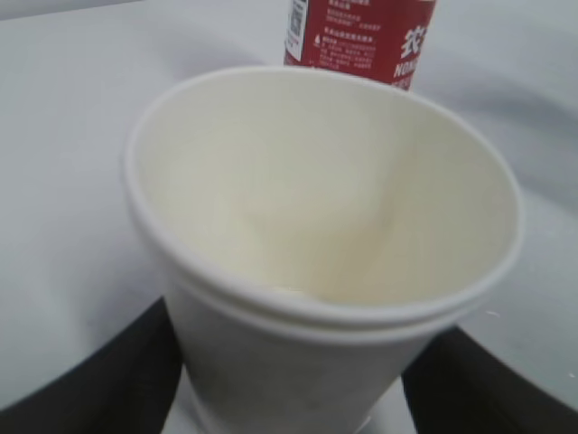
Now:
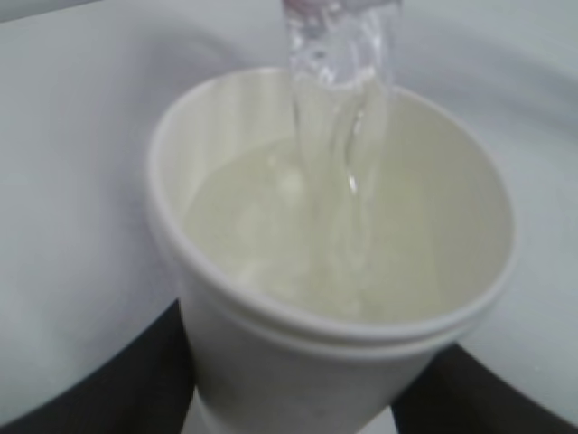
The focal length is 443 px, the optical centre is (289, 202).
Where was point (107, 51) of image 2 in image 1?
[181, 32]
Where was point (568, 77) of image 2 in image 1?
out of view
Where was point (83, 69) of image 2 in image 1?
[158, 45]
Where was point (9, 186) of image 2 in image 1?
[80, 141]
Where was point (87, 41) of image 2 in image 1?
[162, 23]
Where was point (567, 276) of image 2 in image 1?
out of view
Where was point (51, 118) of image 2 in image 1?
[125, 85]
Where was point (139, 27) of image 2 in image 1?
[213, 14]
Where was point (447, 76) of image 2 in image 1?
[537, 71]
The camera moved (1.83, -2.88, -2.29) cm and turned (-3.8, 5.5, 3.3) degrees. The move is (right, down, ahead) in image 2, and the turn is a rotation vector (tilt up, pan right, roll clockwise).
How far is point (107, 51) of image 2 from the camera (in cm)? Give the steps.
Same point in image 1: (181, 32)
Lens distortion: small
Without the rotation = (181, 32) rotated by (3.8, -5.5, -3.3) degrees = (120, 0)
Parallax in y = 0 - 51 = -51 px
Pixels from centre = 0 - 202 = -202 px
Depth = (focal length * move down - pixels from centre * move ahead) / parallax = (443 * (-2.88) - (-202) * (-2.29)) / (-51) = (-1275.84 - 462.58) / (-51) = -1738.42 / (-51) = 34.1 cm
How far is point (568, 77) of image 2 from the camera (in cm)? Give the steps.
Same point in image 1: out of view, so can't triangulate
Depth ~ 42.3 cm
